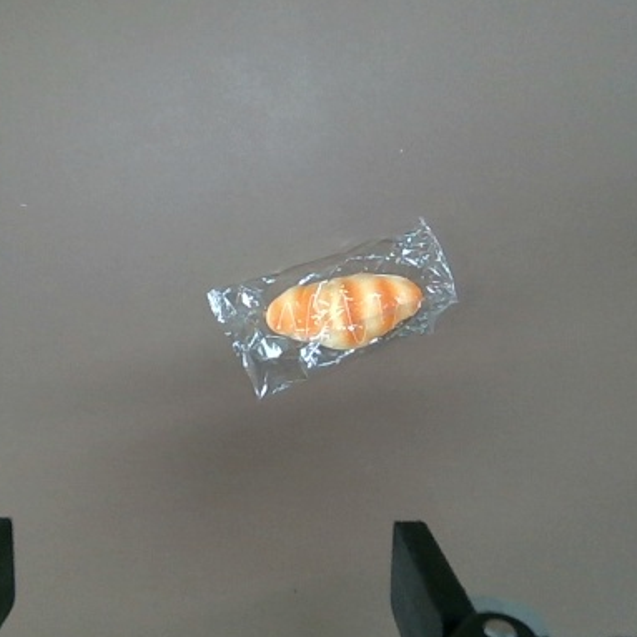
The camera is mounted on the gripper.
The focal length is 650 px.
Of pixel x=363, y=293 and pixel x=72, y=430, pixel x=72, y=430 is lower.
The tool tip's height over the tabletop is 17 inches.
